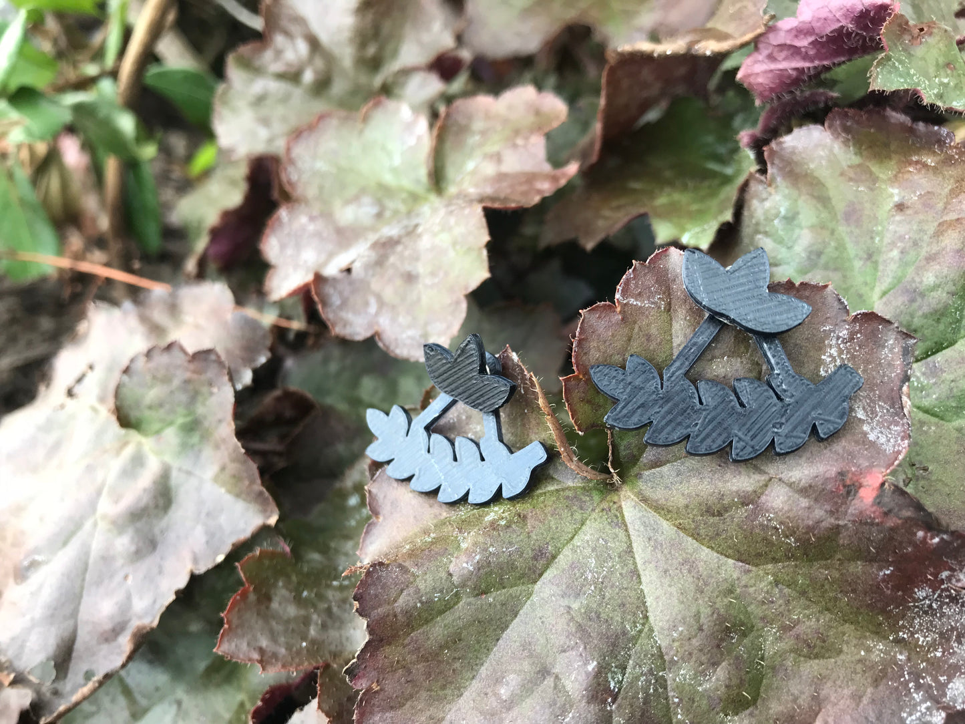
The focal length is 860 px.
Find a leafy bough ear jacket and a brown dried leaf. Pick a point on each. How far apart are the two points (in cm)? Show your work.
Leafy bough ear jacket: at (466, 454), depth ≈ 10.6 cm
Brown dried leaf: at (158, 328), depth ≈ 14.0 cm
Difference across the image ≈ 5.3 cm
Depth difference = 14.0 − 10.6 = 3.4 cm
Straight-line distance = √(difference across the image² + depth difference²) = √(5.3² + 3.4²) = 6.3 cm
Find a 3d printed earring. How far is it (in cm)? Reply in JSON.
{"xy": [748, 396], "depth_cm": 9.8}
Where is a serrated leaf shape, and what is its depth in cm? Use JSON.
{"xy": [407, 210], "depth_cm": 13.2}
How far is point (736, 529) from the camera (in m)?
0.099
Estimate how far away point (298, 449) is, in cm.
13.7
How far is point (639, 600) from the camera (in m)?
0.100
